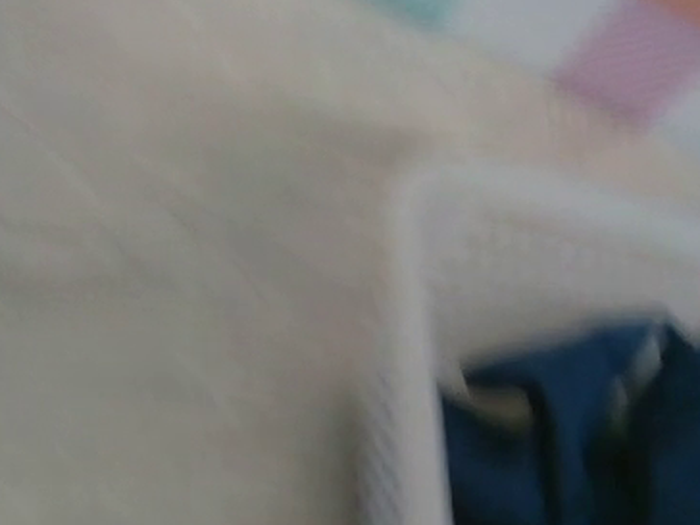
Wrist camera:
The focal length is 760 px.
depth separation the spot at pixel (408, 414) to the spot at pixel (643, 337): 0.10 m
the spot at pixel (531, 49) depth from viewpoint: 0.51 m
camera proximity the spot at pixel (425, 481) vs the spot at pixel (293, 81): The spot at pixel (425, 481)
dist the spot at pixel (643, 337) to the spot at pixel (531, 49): 0.27 m
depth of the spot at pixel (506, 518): 0.25 m
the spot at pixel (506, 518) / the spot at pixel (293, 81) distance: 0.25 m
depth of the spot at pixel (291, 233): 0.35 m
